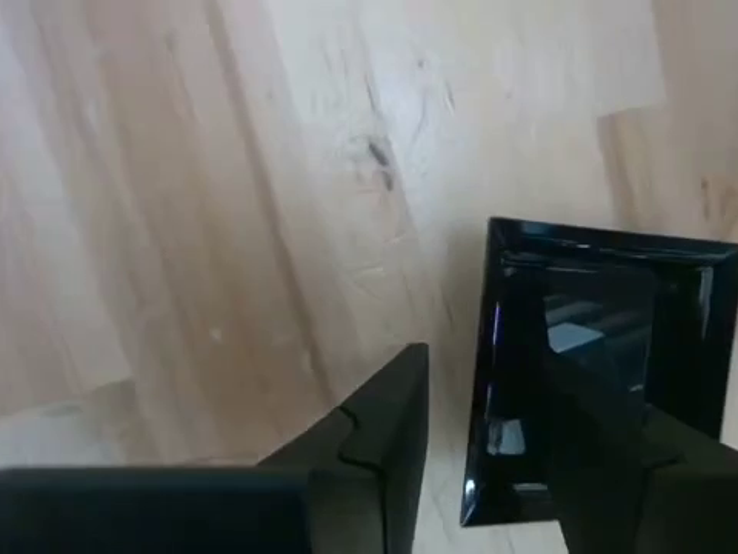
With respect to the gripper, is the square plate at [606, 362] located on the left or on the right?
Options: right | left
right
